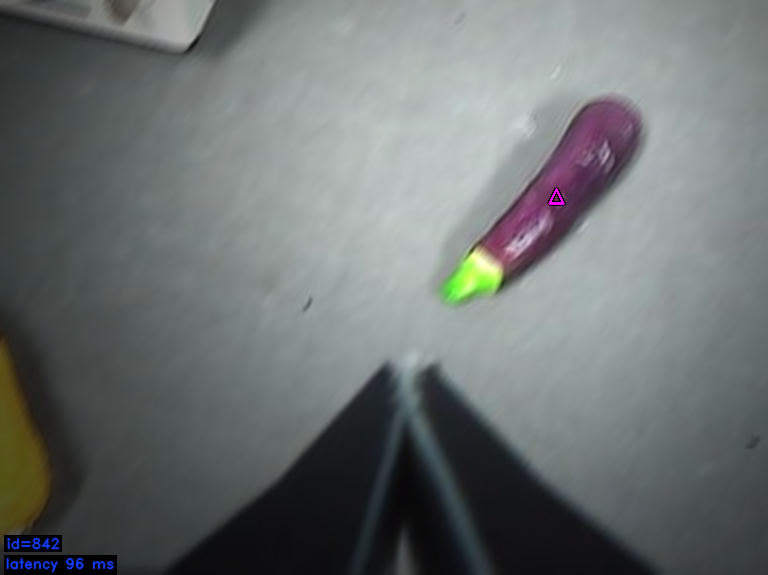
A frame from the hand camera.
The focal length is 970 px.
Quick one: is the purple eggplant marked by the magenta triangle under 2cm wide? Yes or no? No.
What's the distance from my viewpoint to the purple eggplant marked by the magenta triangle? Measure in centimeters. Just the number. 54.8
